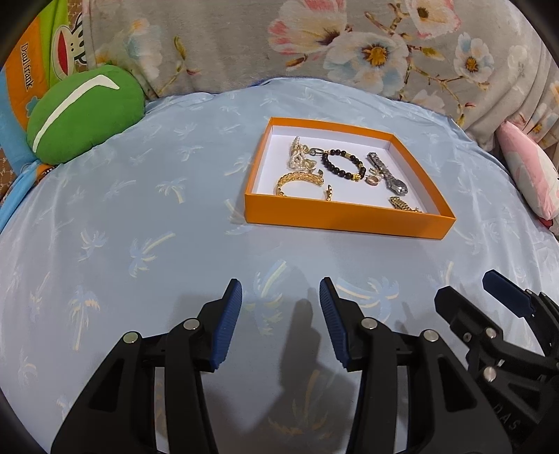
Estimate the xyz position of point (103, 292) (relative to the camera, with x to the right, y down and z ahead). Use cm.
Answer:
(-14.2, 5.3, 12.4)

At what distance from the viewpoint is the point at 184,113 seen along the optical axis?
1.194 ft

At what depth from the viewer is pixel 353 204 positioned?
163 millimetres

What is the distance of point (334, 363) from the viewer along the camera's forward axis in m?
0.11

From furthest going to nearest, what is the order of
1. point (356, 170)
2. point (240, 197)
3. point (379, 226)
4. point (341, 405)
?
1. point (356, 170)
2. point (240, 197)
3. point (379, 226)
4. point (341, 405)

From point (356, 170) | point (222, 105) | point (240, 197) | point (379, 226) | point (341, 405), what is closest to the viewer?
point (341, 405)

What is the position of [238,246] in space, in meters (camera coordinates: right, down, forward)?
(-0.033, 0.016, 0.168)

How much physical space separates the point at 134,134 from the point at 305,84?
395 millimetres

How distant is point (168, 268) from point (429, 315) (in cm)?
20.7

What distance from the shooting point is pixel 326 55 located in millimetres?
385

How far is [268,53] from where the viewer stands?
38.9 cm

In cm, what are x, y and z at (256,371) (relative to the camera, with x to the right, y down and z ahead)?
(-1.4, 8.4, 10.4)

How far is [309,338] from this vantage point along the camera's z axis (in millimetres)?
120

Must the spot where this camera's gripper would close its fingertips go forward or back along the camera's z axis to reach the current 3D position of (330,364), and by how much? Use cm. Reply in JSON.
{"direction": "back", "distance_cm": 2.3}

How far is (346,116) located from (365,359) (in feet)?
1.42

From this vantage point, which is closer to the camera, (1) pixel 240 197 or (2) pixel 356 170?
(1) pixel 240 197

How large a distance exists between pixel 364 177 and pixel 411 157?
8.6 cm

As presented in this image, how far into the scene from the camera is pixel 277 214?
17.6 centimetres

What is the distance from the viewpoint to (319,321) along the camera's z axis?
12.8cm

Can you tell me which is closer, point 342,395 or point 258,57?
point 342,395

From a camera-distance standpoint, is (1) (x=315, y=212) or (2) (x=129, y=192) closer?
(1) (x=315, y=212)

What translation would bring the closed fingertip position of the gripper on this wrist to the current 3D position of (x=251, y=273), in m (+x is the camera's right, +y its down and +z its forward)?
(-0.020, -0.001, 0.021)

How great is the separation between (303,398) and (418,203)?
0.24m

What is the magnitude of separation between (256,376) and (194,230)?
5.04 inches

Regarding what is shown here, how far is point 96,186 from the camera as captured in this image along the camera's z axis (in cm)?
22.1

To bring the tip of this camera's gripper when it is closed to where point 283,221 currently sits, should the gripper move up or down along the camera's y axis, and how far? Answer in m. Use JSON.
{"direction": "up", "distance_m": 0.039}

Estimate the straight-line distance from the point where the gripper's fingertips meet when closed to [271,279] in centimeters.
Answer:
2.0
